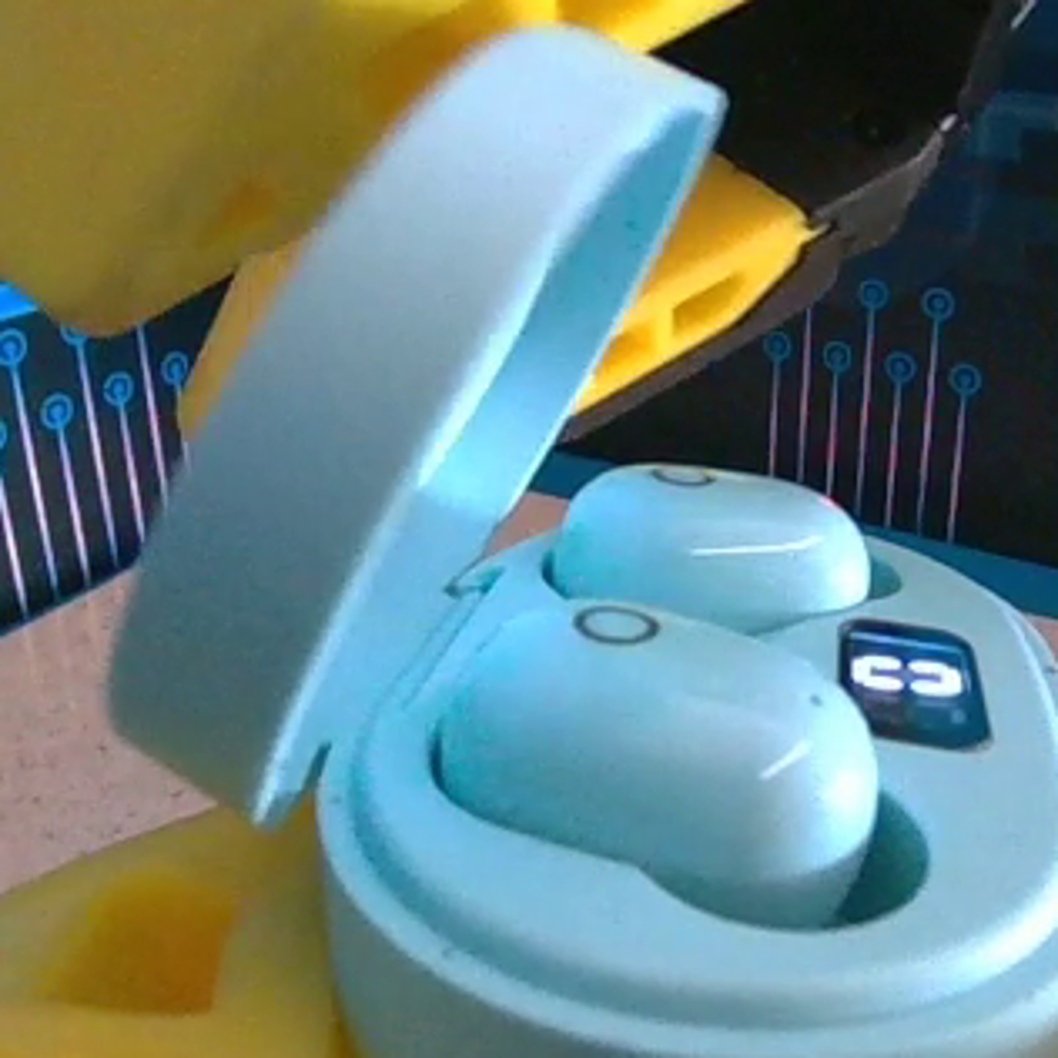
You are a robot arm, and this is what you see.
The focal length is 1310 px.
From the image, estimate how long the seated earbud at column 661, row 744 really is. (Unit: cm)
2.1 centimeters.

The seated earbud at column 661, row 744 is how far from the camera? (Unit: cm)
5.8 centimeters.

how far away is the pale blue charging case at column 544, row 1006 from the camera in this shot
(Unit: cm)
4.8 centimeters.

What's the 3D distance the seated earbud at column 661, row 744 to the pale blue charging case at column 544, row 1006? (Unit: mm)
13 millimeters.

